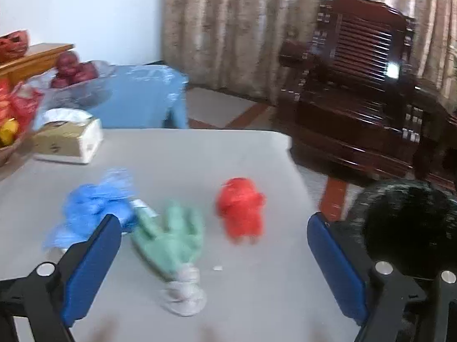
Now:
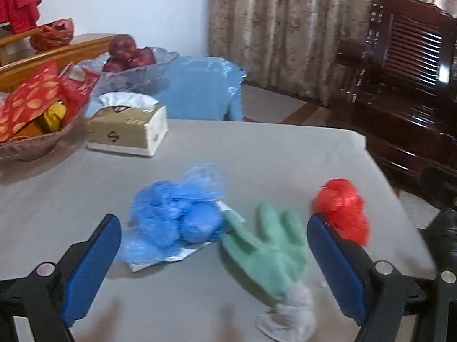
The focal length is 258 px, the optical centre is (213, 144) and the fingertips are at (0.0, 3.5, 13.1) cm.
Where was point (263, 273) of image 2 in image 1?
[158, 256]
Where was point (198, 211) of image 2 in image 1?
[112, 207]
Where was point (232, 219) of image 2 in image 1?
[141, 214]
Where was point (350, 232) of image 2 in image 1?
[243, 223]
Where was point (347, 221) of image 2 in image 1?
[241, 214]
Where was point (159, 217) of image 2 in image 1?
[80, 212]
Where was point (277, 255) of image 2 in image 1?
[172, 241]
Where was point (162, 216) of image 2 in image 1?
[82, 211]
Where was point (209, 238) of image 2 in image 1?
[123, 229]
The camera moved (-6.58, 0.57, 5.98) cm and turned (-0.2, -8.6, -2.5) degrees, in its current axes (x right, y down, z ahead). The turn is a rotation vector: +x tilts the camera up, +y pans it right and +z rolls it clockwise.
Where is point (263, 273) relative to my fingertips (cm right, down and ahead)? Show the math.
Match in image 1: (158, 256)
Lens distortion: too large to triangulate
Depth by eye ≈ 19.2 cm
Right of the camera ≈ 4.1 cm
Down from the camera ≈ 10.7 cm
From the fingertips = (right, down, depth) − fingertips = (4.1, 10.7, 19.2) − (0.0, 3.5, 13.1) = (4.1, 7.2, 6.1) cm
Between the fingers? no
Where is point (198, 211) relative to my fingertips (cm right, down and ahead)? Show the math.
Match in image 1: (112, 207)
Lens distortion: too large to triangulate
Depth by eye ≈ 24.1 cm
Right of the camera ≈ -1.5 cm
Down from the camera ≈ 6.4 cm
From the fingertips = (right, down, depth) − fingertips = (-1.5, 6.4, 24.1) − (0.0, 3.5, 13.1) = (-1.5, 2.9, 11.0) cm
Between the fingers? no
